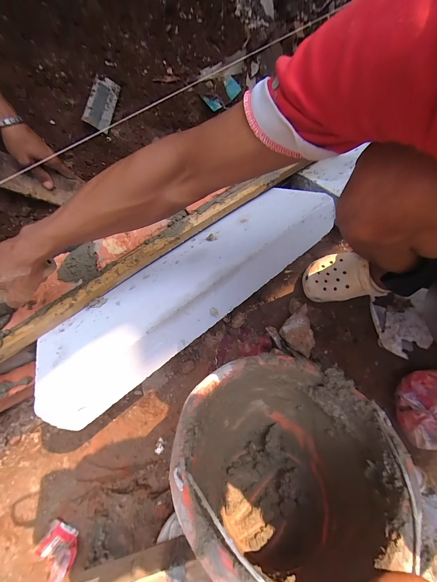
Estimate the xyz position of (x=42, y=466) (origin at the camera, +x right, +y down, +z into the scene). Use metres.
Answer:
(-0.341, 0.340, 0.476)

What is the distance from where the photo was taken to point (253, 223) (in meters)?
0.50

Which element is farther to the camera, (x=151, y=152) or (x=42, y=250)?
(x=42, y=250)

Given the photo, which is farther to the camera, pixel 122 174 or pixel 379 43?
pixel 122 174

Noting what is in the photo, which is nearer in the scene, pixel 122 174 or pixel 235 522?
pixel 122 174

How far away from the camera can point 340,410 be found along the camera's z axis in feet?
1.11

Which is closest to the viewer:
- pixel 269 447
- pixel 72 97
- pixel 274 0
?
pixel 269 447

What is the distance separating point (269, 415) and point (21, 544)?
51.0 cm

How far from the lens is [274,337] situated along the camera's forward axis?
499 mm

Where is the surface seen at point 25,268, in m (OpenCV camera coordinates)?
(-0.258, -0.031, 0.329)

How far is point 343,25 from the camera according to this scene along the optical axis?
0.16 m

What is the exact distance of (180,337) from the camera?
408mm

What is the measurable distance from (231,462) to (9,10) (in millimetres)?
1119

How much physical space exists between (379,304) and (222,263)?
1.281ft

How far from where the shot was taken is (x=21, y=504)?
1.515 feet

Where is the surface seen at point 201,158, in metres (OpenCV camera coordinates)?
(-0.017, -0.138, 0.258)

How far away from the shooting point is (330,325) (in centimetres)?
54.2

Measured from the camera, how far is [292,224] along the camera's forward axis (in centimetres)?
44.4

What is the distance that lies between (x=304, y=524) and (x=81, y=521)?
15.83 inches

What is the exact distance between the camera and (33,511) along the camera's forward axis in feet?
1.51

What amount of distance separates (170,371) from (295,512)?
12.04 inches

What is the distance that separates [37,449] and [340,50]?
70.6 cm

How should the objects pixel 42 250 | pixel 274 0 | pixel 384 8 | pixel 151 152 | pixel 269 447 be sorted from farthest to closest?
pixel 274 0 > pixel 269 447 > pixel 42 250 > pixel 151 152 > pixel 384 8
